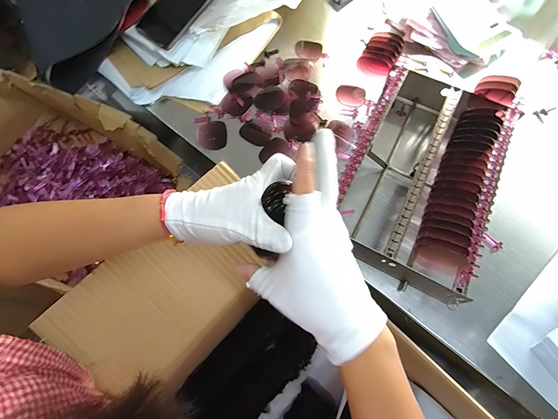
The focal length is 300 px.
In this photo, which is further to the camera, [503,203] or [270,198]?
[503,203]

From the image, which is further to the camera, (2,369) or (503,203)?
(503,203)

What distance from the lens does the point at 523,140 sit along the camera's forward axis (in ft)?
1.637

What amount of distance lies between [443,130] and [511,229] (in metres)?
0.176

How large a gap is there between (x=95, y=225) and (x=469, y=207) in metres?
0.388

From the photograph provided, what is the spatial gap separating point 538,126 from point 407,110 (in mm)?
223

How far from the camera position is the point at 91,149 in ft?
2.046

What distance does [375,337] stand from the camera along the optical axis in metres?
0.223

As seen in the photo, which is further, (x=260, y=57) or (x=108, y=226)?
(x=260, y=57)

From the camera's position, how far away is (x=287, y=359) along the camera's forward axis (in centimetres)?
46.0

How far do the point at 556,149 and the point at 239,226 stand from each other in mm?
567

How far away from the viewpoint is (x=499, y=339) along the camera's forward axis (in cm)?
38.6

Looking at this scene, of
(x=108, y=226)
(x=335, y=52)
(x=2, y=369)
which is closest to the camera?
(x=2, y=369)

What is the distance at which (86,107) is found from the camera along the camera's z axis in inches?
21.16

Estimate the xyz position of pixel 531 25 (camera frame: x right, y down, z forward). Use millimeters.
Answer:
(495, -361, 592)

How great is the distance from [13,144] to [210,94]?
0.453 meters

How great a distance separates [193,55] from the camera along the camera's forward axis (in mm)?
519

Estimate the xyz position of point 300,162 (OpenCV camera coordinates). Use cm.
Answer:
(1.7, -3.6, 22.8)

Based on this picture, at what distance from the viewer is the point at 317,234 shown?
0.230 m

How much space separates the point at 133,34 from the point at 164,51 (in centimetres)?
6.7

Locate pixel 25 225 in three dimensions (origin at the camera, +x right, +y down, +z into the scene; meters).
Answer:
(-0.214, 0.014, 0.254)

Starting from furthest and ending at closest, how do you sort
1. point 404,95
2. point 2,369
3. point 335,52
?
point 335,52 → point 404,95 → point 2,369

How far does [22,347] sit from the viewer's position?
0.217 m
